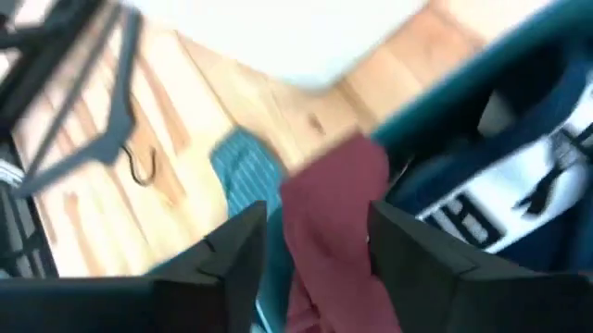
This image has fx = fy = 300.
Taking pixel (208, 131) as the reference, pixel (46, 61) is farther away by 13.6cm.
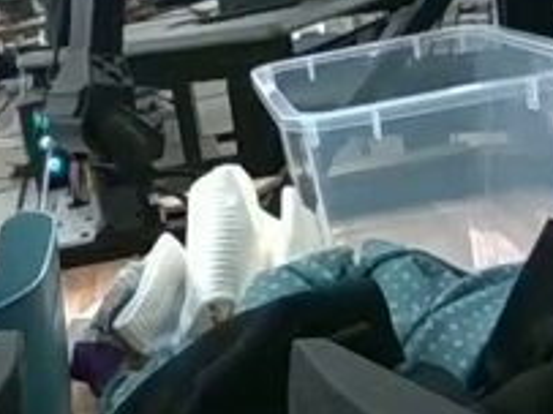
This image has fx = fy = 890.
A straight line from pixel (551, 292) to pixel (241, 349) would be 15.1cm long.
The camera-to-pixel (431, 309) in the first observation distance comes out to 6.9cm.
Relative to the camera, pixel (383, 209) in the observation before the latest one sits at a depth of 9.7cm.
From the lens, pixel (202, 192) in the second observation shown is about 56.5cm away.
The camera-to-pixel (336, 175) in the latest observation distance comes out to 57.1cm.
